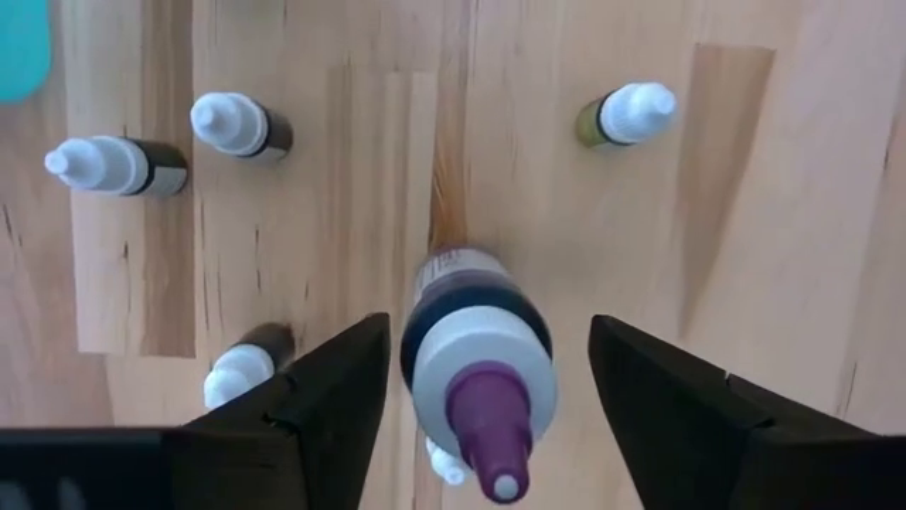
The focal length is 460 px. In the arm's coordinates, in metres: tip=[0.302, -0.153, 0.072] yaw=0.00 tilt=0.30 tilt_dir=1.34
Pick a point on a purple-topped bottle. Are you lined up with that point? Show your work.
Purple-topped bottle: at (476, 363)
Where the gripper would land: (499, 339)
Gap right in the picture ≈ -0.008 m
Gap up in the picture ≈ 0.003 m
Picture right, in the arm's axes = (cos(yaw), sin(yaw)) = (cos(0.00), sin(0.00)) = (1.000, 0.000)
Picture up, in the arm's axes = (-sin(yaw), cos(yaw)) = (0.000, 1.000)
Move = gap right × picture right + gap up × picture up = -0.008 × (1.000, 0.000) + 0.003 × (0.000, 1.000) = (-0.008, 0.003) m
Goal = tip + move = (0.302, -0.153) + (-0.008, 0.003) = (0.294, -0.150) m
Distance to move = √((-0.008)² + 0.003²) = 0.009 m
Lined up (within 0.02 m)? 0.009 < 0.02, so yes
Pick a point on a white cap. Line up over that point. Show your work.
White cap: at (640, 106)
Where the gripper would land: (499, 339)
Gap right in the picture ≈ 0.044 m
Gap up in the picture ≈ 0.061 m
Picture right, in the arm's axes = (cos(yaw), sin(yaw)) = (cos(0.00), sin(0.00)) = (1.000, 0.000)
Picture up, in the arm's axes = (-sin(yaw), cos(yaw)) = (0.000, 1.000)
Move = gap right × picture right + gap up × picture up = 0.044 × (1.000, 0.000) + 0.061 × (0.000, 1.000) = (0.044, 0.061) m
Goal = tip + move = (0.302, -0.153) + (0.044, 0.061) = (0.346, -0.092) m
Distance to move = √(0.044² + 0.061²) = 0.075 m
Lined up to begin with (within 0.02 m)? 0.075 ≥ 0.02, so no
